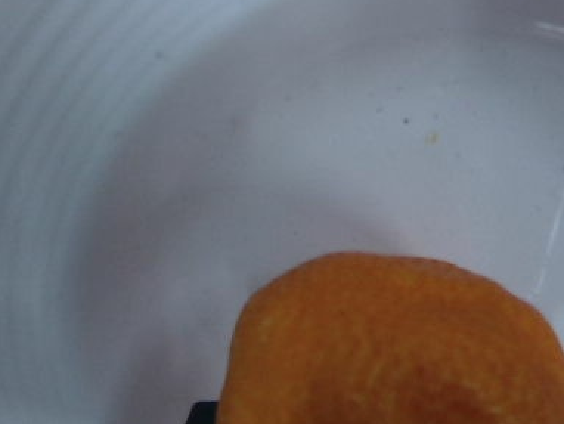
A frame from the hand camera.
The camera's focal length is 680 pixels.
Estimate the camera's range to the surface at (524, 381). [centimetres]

Maybe 12.6 centimetres.

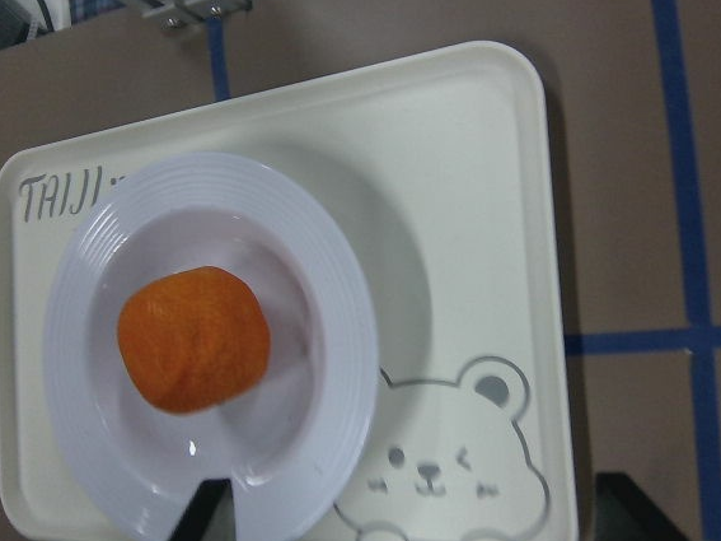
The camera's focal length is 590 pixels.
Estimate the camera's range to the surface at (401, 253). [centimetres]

Maybe 31.0 centimetres.

